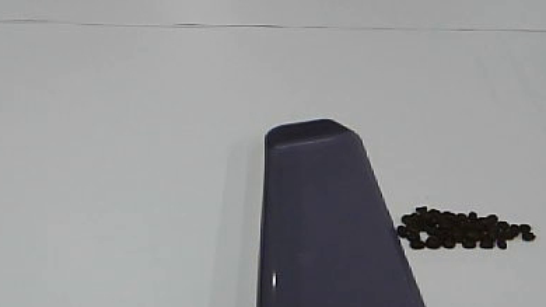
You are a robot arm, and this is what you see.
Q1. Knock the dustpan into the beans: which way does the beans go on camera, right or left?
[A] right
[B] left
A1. A

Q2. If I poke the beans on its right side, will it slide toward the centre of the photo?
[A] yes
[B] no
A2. A

